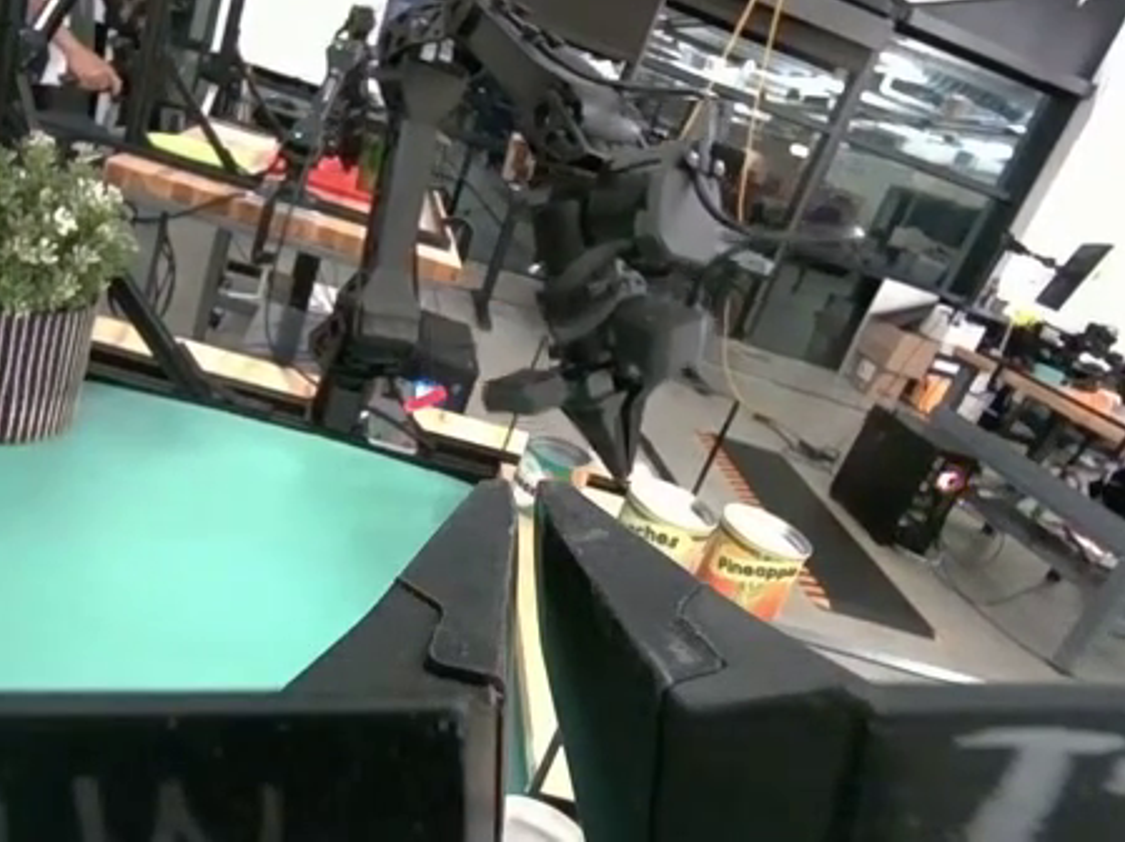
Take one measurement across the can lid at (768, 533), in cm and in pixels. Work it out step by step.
Real span ≈ 6.5 cm
Edges: (725, 507), (804, 555)
Apparent span = √((804 - 725)² + (555 - 507)²) = 92 px
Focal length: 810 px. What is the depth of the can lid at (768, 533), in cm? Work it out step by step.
Depth = focal length × real span / apparent span = 810 × 6.5 / 92 = 57.2 cm
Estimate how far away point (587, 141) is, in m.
0.525
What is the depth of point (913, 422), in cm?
360.0
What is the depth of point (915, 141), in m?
4.530
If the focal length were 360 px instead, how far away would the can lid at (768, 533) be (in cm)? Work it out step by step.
Depth = focal length × real span / apparent span = 360 × 6.5 / 92 = 25.4 cm
